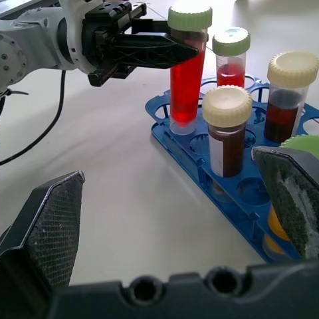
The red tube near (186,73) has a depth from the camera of 9 inches.
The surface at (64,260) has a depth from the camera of 3 inches.
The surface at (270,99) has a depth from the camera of 9 inches.
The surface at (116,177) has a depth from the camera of 12 inches.
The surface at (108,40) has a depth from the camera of 9 inches.
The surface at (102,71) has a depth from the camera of 9 inches.
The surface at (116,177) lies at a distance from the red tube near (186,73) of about 5 inches.
